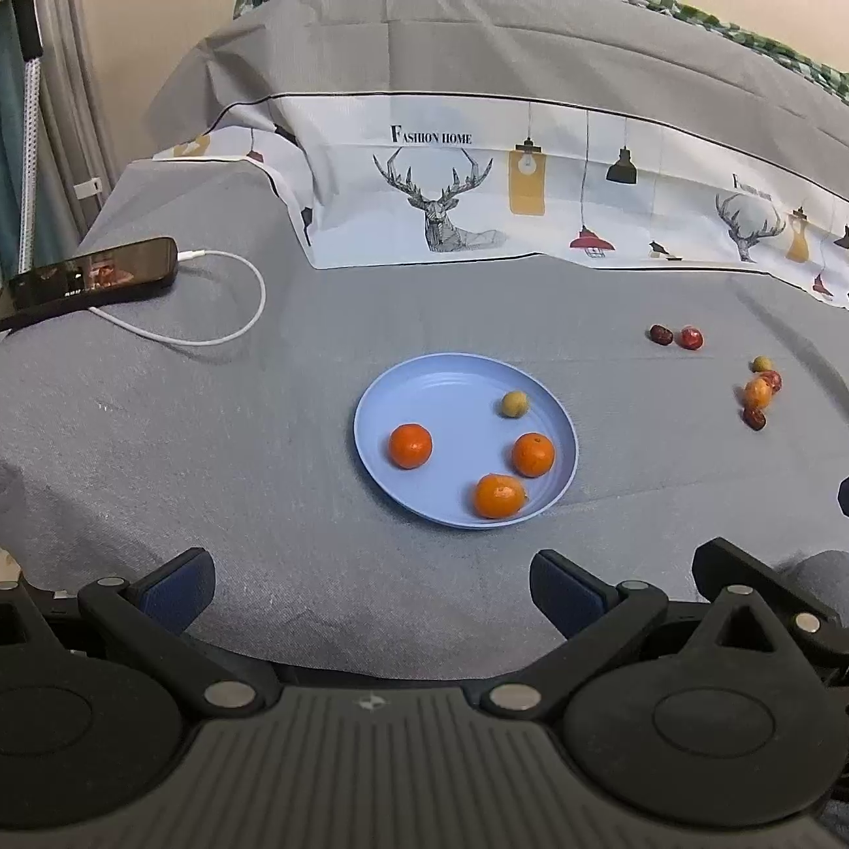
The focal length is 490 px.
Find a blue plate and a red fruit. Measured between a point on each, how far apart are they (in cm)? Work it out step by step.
Blue plate: pixel (449, 393), depth ≈ 46.5 cm
Red fruit: pixel (689, 340), depth ≈ 52.5 cm
Difference across the image ≈ 34.3 cm
Depth difference = 52.5 - 46.5 = 6.0 cm
Total distance = √(difference across the image² + depth difference²) = √(34.3² + 6.0²) = 34.8 cm
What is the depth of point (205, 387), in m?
0.326
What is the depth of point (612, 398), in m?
0.474
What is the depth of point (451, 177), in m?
0.677
